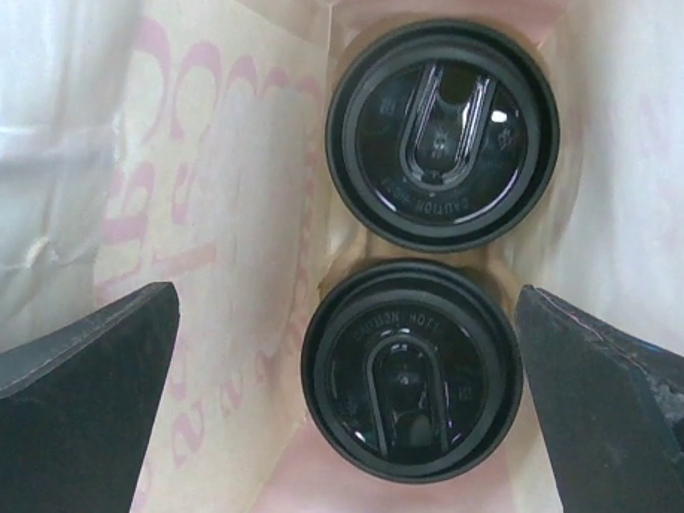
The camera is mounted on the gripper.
### From this vantage point, how far off is point (133, 51)? In inches, please. Roughly is fine.
6 in.

### Which lies at the greater depth: point (152, 121) or point (96, 109)?
Point (152, 121).

### Say the depth of point (163, 78). In inches, please. Roughly is fine.
6 in.

### Using depth, how far is point (160, 160) from point (23, 166)? In inches, please. Roughly is fine.
2 in.

### Tell me the distance from the viewpoint to point (23, 166). In inches, please. Roughly is fine.
5 in.

### Between point (127, 18) and point (160, 160), what's closest to the camera?
Point (127, 18).

